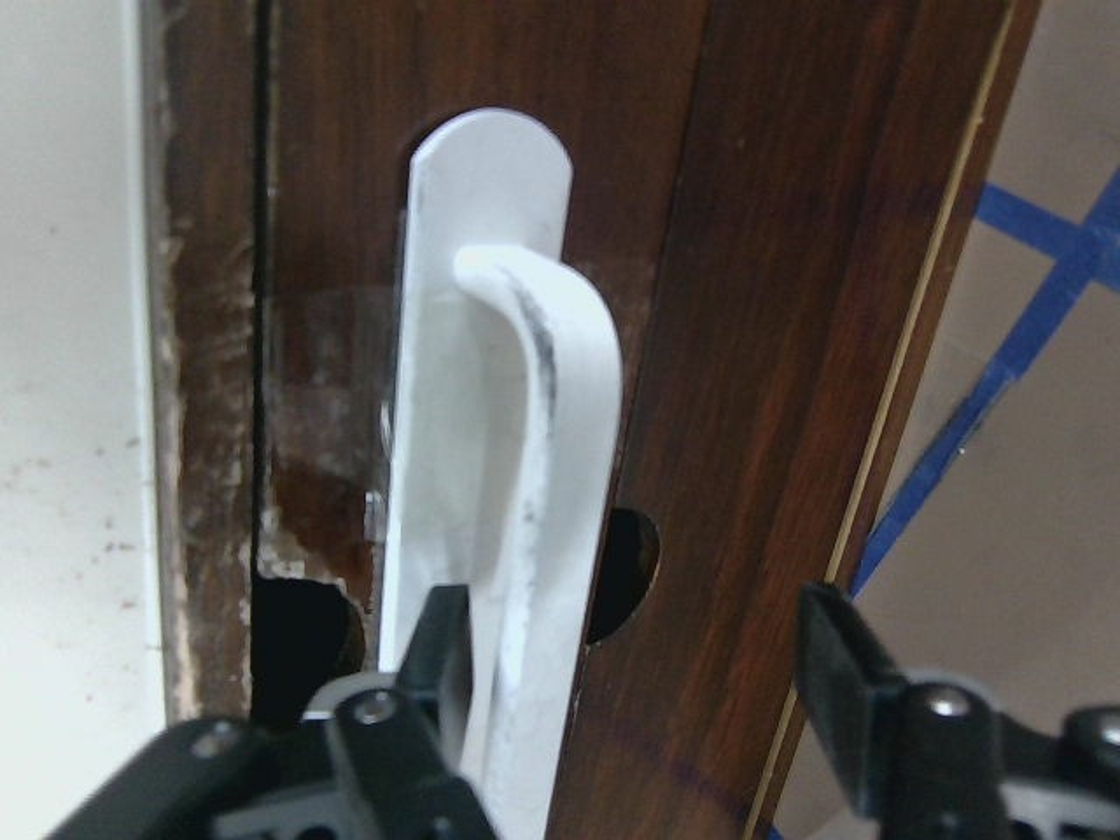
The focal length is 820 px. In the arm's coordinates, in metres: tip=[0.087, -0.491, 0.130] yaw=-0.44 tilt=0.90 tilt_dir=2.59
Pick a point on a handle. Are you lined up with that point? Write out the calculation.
Handle: at (525, 508)
Where the gripper would land, going straight down: (632, 615)
Error right in the image ≈ 0.015 m, after correcting for the viewing angle (in raw pixels, the point is left of the landing spot)
Error up in the image ≈ 0.030 m
Image right, in the arm's axes = (cos(yaw), sin(yaw)) = (cos(-0.44), sin(-0.44)) = (0.905, -0.426)
Image up, in the arm's axes = (-sin(yaw), cos(yaw)) = (0.426, 0.905)
Move = error right * image right + error up * image up = 0.015 * (0.905, -0.426) + 0.030 * (0.426, 0.905) = (0.026, 0.021) m
New position = tip + move = (0.087, -0.491) + (0.026, 0.021) = (0.113, -0.470) m
Distance to move = sqrt(0.026^2 + 0.021^2) = 0.033 m
Lined up (within 0.02 m)? 0.033 >= 0.02, so no
